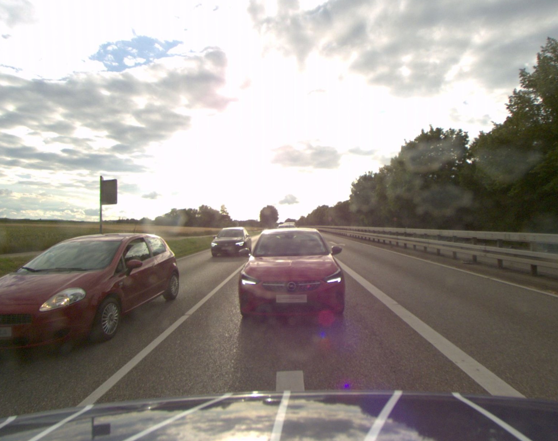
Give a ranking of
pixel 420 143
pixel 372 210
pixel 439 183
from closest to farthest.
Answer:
pixel 439 183 → pixel 420 143 → pixel 372 210

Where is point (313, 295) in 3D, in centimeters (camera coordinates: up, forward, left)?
(-107, 467, -49)

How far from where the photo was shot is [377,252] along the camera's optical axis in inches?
690

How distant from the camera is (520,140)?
2147cm

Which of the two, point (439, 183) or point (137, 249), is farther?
point (439, 183)

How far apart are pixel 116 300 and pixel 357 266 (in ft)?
29.0

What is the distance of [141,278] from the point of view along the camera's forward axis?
5.66m

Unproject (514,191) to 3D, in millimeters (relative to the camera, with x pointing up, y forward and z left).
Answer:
(2012, 22495, -16407)

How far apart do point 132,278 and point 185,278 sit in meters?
5.65

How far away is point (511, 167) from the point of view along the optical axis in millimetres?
22386

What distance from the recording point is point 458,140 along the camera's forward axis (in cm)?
3922

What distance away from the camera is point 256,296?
4751mm

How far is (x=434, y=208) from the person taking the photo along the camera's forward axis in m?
38.0

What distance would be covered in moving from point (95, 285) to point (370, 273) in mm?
8037

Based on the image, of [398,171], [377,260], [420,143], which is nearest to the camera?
[377,260]

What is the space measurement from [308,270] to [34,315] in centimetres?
360

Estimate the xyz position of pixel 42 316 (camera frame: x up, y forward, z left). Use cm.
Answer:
(-114, 397, 281)

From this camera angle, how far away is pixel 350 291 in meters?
7.81

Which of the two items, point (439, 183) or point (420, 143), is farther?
point (420, 143)

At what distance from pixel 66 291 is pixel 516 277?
10020 millimetres

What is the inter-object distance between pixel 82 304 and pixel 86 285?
36 cm

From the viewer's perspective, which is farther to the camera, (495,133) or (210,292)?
(495,133)

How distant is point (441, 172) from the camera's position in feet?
120
